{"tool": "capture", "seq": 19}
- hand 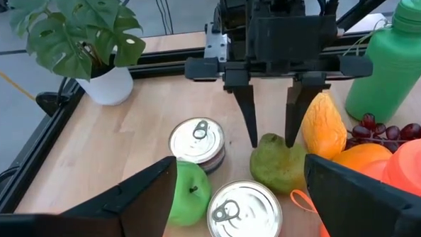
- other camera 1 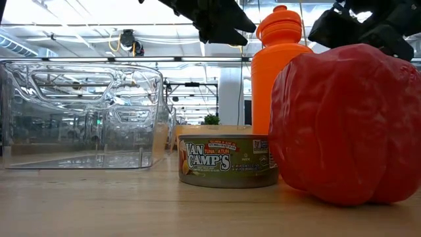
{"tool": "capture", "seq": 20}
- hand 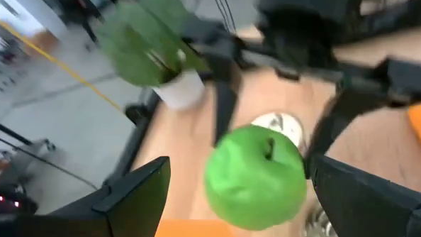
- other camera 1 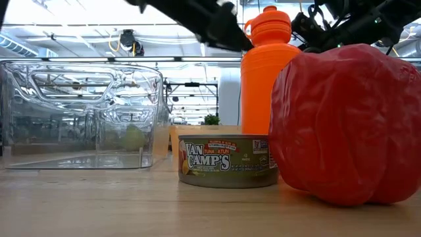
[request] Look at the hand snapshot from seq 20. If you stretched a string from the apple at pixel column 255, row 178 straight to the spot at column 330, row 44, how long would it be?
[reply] 10.3 centimeters
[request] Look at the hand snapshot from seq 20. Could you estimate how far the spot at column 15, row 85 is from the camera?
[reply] 483.6 centimeters
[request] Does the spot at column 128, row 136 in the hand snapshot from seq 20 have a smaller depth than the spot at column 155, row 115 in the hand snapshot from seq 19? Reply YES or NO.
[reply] NO
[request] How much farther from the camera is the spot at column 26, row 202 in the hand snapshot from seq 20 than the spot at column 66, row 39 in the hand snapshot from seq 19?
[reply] 161.1 centimeters
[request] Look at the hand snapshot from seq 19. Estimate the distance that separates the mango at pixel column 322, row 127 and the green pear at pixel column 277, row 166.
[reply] 9.4 centimeters
